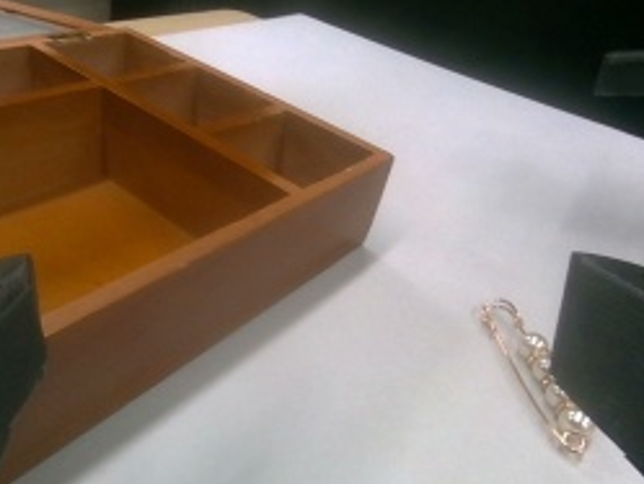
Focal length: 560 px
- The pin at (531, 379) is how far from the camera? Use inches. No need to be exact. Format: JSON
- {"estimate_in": 9}
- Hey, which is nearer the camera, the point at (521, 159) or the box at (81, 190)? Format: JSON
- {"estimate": "box at (81, 190)"}
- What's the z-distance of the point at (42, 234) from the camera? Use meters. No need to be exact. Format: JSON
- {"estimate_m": 0.23}
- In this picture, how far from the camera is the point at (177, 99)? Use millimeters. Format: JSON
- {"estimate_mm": 301}
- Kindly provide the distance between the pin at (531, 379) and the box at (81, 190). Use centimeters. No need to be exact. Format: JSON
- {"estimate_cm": 22}
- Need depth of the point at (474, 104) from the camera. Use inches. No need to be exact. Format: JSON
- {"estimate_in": 20}
